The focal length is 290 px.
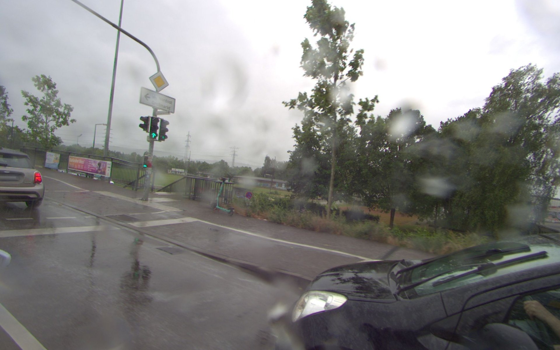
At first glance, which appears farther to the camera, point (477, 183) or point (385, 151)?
point (385, 151)

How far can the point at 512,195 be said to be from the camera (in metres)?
25.8

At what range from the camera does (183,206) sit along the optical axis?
1103cm

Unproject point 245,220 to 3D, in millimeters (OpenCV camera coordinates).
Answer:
(-1193, 1202, 9554)

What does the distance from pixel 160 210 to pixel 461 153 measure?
106 ft

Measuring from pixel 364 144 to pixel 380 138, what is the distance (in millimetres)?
2118

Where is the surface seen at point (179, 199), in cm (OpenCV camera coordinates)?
(-462, 72, 1306)

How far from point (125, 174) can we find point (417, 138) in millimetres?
34159

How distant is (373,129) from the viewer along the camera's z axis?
985cm

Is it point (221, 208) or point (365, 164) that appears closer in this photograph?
point (221, 208)

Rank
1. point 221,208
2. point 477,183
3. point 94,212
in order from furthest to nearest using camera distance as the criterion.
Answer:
point 477,183 → point 221,208 → point 94,212

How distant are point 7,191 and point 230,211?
5.61 m

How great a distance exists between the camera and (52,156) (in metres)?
19.0

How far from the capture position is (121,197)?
452 inches

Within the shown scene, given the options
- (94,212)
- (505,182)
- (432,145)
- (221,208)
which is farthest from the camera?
(432,145)

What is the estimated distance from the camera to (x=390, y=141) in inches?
1561

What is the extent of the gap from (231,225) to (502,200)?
27411mm

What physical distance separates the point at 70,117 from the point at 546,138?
1541 inches

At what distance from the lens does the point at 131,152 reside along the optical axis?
11.0 meters

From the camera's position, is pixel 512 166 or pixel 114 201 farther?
pixel 512 166

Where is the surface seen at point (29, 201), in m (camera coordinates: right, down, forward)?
(-5.99, 0.43, 6.84)

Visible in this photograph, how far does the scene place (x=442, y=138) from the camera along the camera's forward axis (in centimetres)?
3144

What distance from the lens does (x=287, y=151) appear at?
40.4 metres
